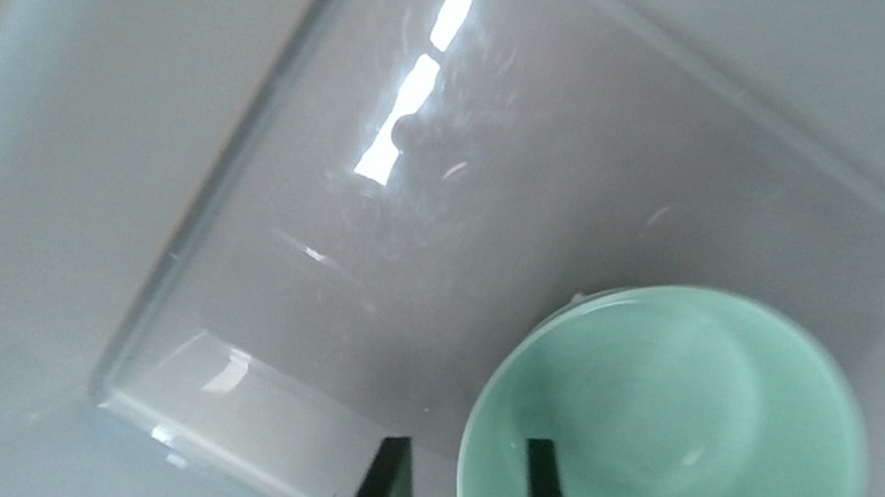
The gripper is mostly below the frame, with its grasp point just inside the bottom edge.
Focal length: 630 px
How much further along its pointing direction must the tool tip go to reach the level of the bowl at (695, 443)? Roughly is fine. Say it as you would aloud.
sixty-two millimetres
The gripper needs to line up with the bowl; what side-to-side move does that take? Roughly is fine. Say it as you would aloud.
right seventy-nine millimetres
